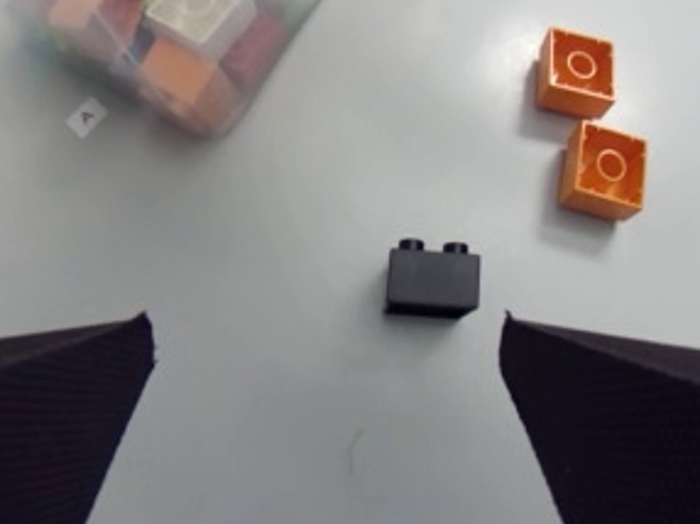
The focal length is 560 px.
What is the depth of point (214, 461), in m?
0.195
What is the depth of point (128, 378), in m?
0.099
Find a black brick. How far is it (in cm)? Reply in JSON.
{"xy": [434, 275], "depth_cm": 18.4}
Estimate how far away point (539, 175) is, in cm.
22.5
